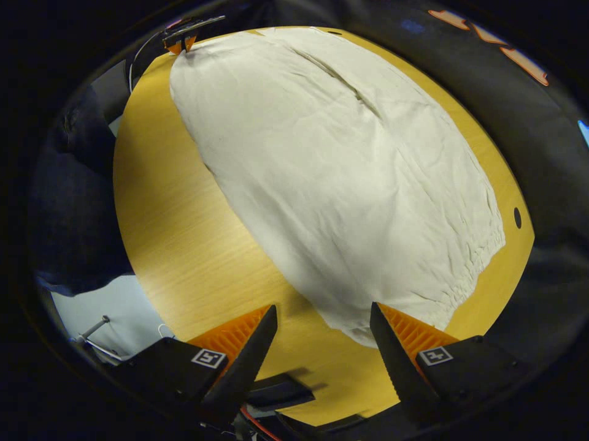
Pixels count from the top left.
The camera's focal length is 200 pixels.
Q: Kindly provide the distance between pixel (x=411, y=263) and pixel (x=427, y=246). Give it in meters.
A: 0.030 meters
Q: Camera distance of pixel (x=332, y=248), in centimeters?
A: 16.7 centimeters
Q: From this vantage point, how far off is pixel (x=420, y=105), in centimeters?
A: 23.9 centimeters
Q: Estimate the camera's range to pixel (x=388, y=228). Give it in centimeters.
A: 17.3 centimeters
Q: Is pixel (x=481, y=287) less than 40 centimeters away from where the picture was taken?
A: Yes
